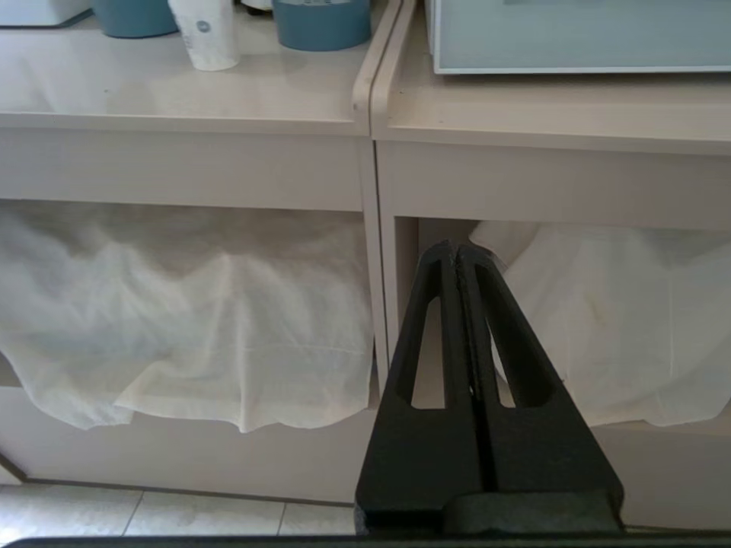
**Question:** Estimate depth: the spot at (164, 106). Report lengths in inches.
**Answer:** Somewhere near 19.8 in.

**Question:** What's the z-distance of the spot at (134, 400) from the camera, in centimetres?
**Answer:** That's 84.4 cm.

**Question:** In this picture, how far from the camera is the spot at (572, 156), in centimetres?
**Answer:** 43.8 cm or so.

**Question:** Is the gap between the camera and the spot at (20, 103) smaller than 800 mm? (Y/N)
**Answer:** Y

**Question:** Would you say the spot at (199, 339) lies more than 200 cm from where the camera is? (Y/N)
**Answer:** N

